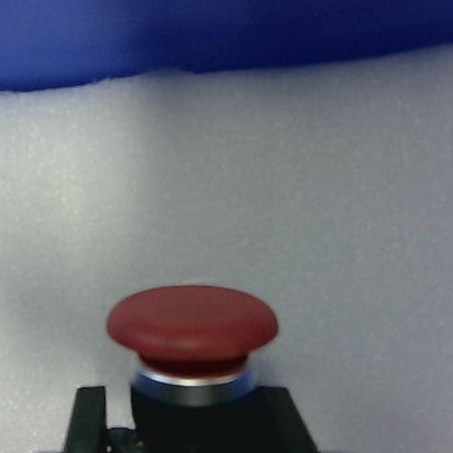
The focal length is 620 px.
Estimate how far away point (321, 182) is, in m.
0.168
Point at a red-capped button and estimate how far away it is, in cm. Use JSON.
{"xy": [187, 330], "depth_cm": 13.3}
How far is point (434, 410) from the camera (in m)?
0.171
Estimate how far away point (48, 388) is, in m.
0.176
